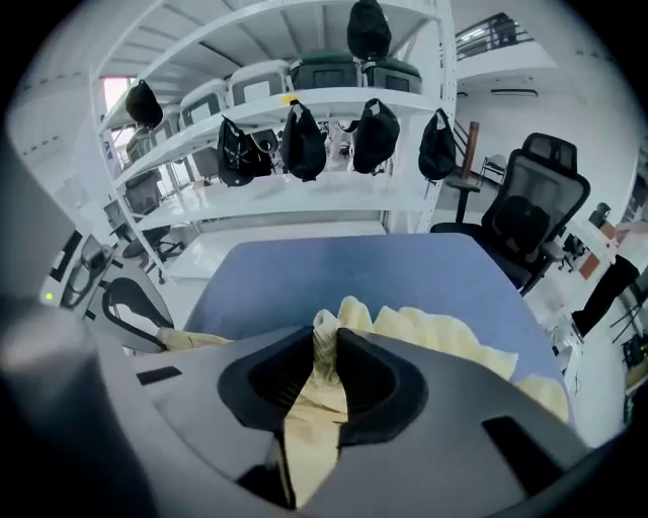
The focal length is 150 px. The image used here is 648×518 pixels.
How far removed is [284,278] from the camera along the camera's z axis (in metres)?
0.267

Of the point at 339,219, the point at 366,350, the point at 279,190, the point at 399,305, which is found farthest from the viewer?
the point at 339,219

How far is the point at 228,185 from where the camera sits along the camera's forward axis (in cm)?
52.5

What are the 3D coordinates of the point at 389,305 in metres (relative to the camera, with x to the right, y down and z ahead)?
(0.093, 0.076, 0.211)

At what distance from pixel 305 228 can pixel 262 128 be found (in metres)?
0.849

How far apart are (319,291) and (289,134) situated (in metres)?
0.486

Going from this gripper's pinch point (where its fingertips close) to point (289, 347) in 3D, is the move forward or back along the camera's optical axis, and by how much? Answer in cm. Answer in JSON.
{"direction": "back", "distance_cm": 3.1}

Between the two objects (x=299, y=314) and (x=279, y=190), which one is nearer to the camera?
(x=299, y=314)

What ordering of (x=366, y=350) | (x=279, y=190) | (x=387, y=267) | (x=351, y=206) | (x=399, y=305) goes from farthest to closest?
(x=279, y=190) → (x=351, y=206) → (x=387, y=267) → (x=399, y=305) → (x=366, y=350)

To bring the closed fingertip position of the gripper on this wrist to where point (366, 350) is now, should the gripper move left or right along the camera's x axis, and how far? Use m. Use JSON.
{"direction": "right", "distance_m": 0.029}

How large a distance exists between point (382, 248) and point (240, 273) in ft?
0.964

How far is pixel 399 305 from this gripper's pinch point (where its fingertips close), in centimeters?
15.7

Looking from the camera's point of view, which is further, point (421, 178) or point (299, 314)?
point (421, 178)

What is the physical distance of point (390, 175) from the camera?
3.281ft

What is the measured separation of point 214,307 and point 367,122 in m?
0.595

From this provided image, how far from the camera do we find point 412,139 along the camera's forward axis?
0.773 meters

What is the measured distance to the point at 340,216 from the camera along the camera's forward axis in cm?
136.9

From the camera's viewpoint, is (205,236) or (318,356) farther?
(205,236)

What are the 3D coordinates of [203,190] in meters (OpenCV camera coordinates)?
(-1.035, -0.534, 1.033)

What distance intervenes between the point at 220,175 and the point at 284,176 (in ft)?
1.940

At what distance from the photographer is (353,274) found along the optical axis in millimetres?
263

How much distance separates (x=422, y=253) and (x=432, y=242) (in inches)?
2.29

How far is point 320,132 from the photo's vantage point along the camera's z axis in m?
0.445

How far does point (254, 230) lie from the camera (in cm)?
138.7

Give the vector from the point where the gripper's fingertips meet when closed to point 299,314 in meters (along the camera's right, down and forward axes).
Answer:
(-0.032, 0.034, 0.106)

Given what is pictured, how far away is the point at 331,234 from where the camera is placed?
48.65 inches

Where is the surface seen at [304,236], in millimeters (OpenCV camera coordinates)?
(-178, -146, 1240)
